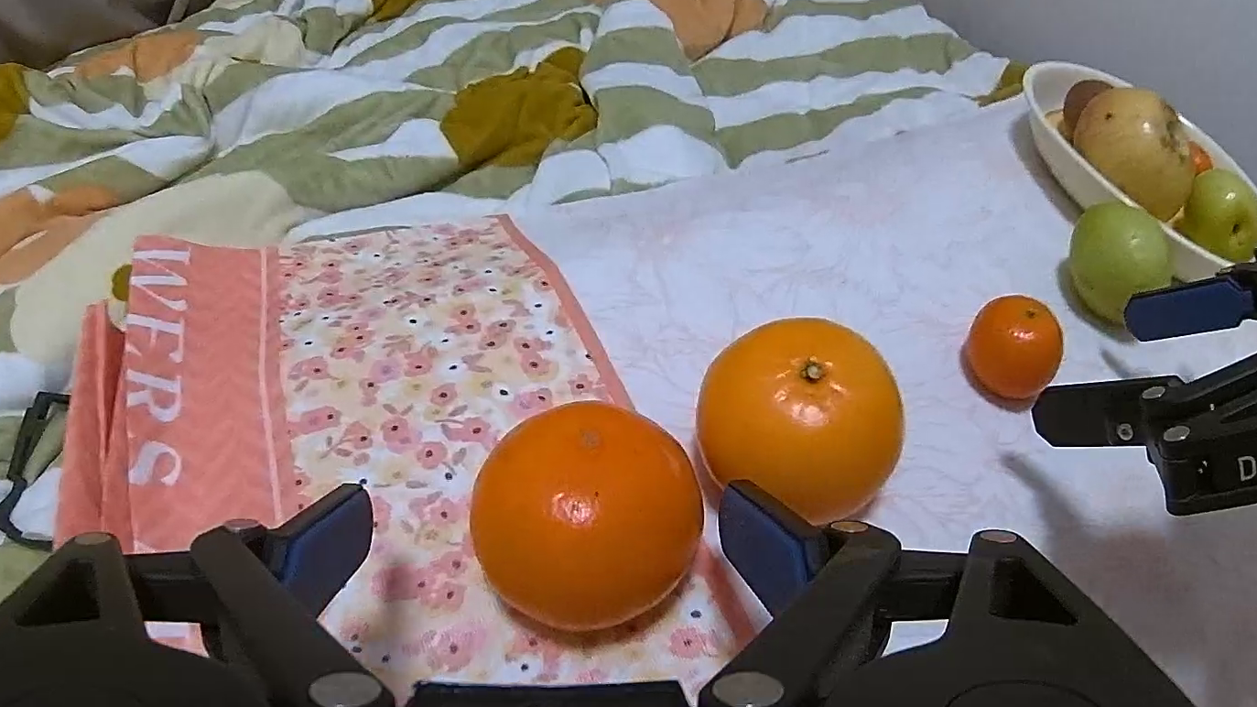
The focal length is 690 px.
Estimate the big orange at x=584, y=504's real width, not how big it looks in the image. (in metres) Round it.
0.06 m
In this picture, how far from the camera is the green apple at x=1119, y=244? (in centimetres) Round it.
20 cm
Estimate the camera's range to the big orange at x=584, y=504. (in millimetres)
150 mm
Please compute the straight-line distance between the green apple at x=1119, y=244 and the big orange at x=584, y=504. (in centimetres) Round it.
24 cm
